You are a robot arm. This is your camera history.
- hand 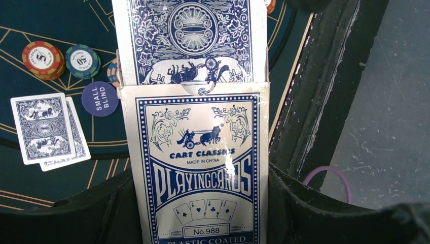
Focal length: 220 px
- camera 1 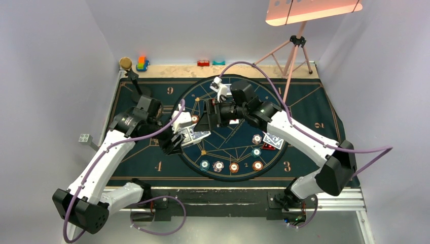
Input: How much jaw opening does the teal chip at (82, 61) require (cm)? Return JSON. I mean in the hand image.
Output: {"value_cm": 4.2}
